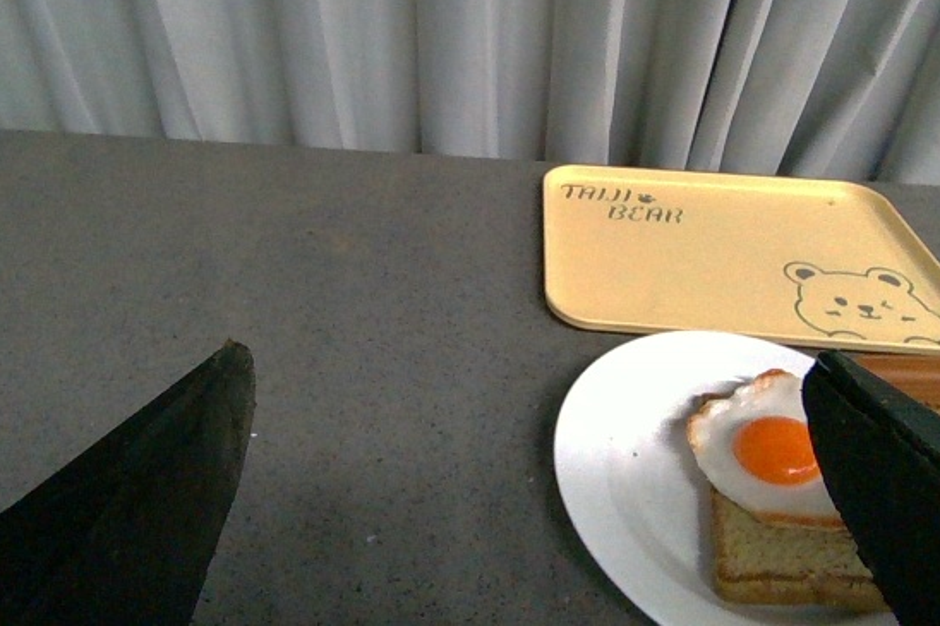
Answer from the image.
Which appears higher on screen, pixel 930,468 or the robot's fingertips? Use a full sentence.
In the frame, the robot's fingertips appear higher than pixel 930,468.
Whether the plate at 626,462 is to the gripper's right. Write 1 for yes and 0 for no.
1
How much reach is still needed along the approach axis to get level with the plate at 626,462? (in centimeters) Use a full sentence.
Measured along the approach axis, the fingertips are short of the plate at 626,462 by 17.9 cm.
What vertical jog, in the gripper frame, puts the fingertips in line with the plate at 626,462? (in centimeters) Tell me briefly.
It's 22.8 cm down.
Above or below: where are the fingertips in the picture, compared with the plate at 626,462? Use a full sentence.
The fingertips appear above the plate at 626,462 in the picture.
